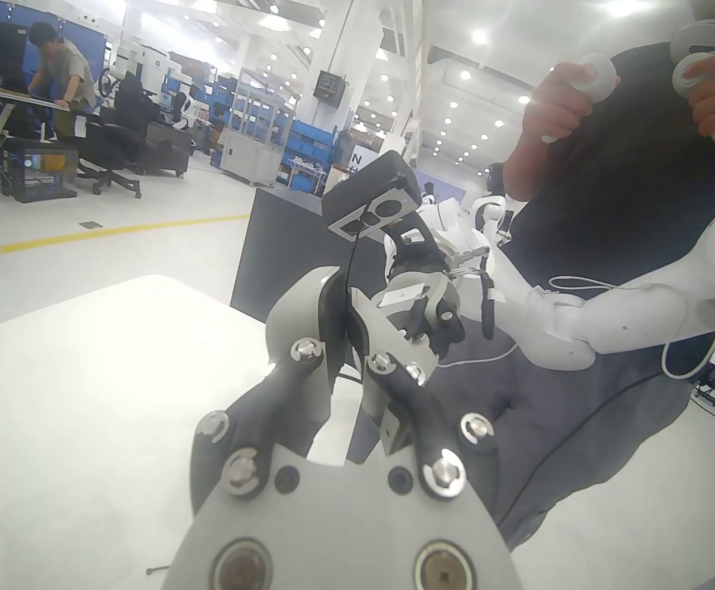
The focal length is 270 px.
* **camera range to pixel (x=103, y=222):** 2.03 m
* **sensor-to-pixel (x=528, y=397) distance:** 0.50 m
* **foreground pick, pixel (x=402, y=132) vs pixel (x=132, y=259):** pixel (x=132, y=259)
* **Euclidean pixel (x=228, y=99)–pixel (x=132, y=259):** 4.88 m
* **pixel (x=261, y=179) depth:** 5.19 m
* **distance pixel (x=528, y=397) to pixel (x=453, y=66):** 7.46 m
